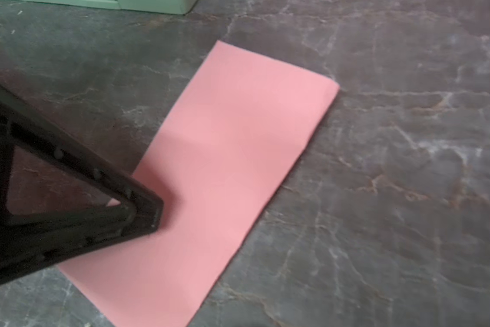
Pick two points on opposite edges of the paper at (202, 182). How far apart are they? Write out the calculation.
Physical size ≈ 15.5 cm
Opposite edges: (107, 318), (286, 64)
Size in the image = sqrt((286 - 107)^2 + (318 - 64)^2) = 311 px
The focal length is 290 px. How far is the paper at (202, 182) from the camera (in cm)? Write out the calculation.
Depth = focal length * physical size / size in the image = 290 * 15.5 / 311 = 14.5 cm
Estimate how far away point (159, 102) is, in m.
0.183
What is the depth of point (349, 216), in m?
0.127
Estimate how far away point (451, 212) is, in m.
0.119
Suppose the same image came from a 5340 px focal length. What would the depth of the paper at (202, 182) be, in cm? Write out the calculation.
Depth = focal length * physical size / size in the image = 5340 * 15.5 / 311 = 266.1 cm
